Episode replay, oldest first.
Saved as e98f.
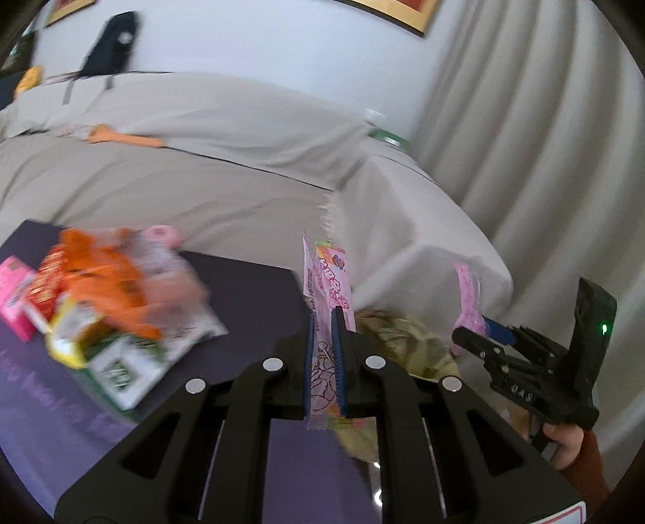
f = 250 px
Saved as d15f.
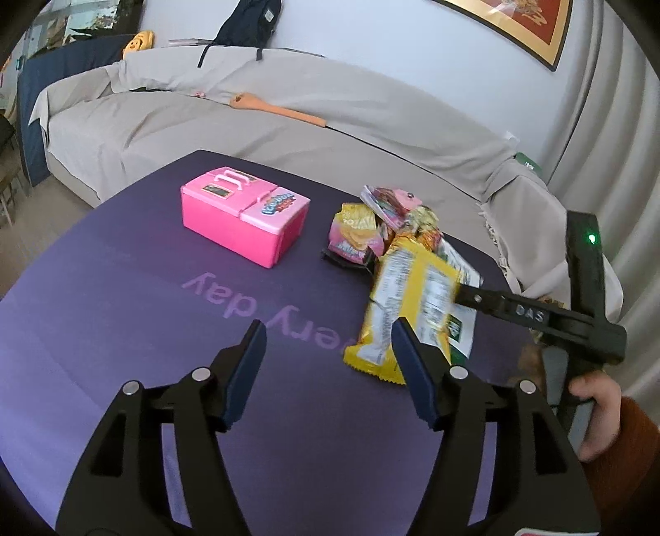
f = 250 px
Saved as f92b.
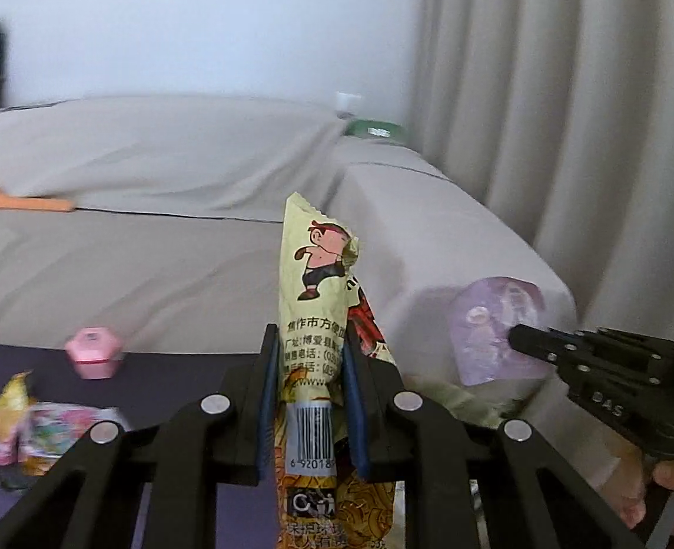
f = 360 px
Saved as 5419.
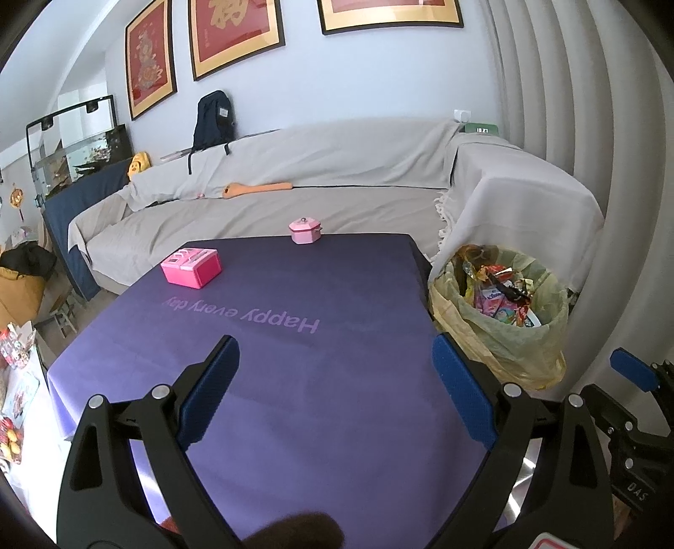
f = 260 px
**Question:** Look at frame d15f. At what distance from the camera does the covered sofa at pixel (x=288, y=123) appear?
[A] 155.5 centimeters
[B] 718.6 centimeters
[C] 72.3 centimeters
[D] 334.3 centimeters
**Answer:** C

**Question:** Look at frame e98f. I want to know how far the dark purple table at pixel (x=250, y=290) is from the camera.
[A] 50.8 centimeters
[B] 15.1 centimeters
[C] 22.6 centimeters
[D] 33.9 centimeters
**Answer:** D

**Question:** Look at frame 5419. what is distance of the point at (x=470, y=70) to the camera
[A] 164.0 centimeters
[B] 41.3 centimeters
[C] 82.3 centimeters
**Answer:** C

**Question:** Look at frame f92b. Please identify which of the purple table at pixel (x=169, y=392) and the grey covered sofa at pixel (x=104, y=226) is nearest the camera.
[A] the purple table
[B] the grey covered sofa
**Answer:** A

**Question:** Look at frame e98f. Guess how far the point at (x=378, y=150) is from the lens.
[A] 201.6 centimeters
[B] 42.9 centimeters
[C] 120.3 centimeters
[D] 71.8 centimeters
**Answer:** D

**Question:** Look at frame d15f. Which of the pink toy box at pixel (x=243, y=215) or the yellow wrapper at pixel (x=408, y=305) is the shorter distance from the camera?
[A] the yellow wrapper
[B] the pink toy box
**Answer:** A

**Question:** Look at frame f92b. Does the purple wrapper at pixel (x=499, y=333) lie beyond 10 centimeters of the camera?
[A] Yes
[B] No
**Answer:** A

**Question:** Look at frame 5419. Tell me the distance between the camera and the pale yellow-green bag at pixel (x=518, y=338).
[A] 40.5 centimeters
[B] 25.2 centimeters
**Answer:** B

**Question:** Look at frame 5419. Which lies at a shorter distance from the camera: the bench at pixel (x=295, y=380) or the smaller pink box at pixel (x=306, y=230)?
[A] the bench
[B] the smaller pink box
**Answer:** A

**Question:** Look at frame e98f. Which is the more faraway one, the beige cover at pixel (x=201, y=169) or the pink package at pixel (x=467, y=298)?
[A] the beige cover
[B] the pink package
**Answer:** A

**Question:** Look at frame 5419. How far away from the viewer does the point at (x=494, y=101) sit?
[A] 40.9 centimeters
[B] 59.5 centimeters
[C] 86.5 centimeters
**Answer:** C

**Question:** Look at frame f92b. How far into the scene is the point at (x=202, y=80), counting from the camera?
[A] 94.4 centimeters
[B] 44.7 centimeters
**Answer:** A

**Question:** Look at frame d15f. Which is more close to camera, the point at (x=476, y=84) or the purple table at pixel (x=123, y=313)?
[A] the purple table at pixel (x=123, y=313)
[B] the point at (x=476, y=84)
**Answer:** A

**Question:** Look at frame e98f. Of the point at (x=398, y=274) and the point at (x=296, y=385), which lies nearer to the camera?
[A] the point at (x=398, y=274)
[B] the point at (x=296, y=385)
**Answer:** B

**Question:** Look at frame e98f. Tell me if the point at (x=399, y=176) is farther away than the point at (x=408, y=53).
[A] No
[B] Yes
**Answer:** A

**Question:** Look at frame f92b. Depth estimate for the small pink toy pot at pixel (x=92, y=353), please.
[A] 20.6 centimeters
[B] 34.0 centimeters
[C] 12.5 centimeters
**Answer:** B

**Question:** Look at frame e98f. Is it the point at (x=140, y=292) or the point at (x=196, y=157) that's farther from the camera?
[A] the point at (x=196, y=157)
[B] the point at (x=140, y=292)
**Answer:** A

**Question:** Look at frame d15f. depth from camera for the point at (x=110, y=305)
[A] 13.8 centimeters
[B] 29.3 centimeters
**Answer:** A

